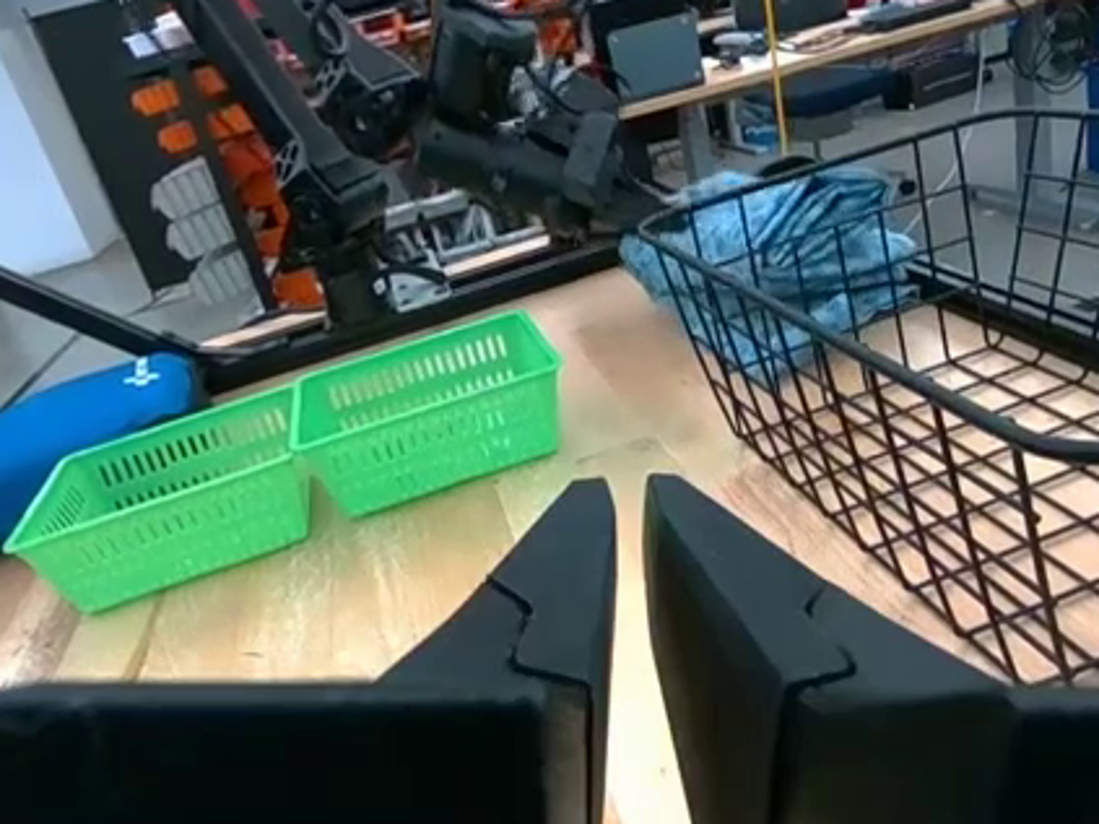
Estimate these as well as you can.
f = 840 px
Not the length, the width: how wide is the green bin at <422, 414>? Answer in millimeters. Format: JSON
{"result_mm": 140}
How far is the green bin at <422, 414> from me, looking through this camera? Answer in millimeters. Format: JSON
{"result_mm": 441}
